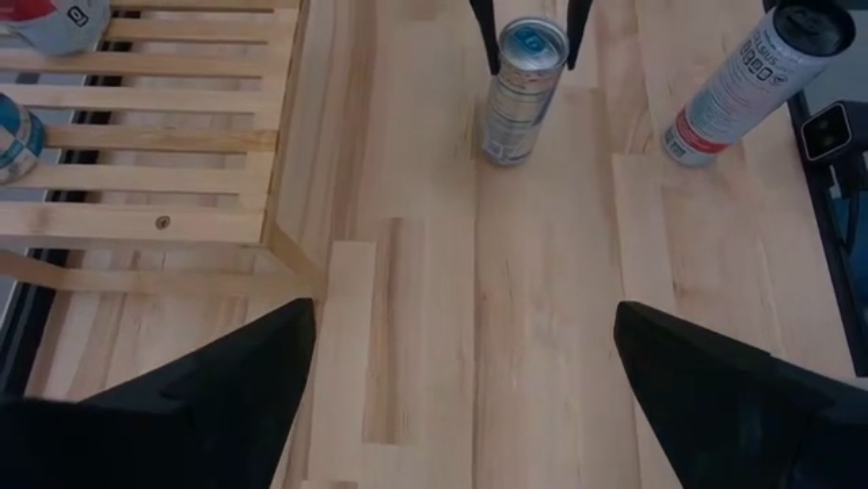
[INFO] sideways move to the blue-and-silver Red Bull can seen at [58, 25]: left: 23 cm
[INFO] the blue-and-silver Red Bull can seen at [58, 25] approach depth from the fingertips: 19 cm
[INFO] the blue-topped can seen at [22, 129] gripper-relative location: left: 24 cm, up: 3 cm and forward: 15 cm
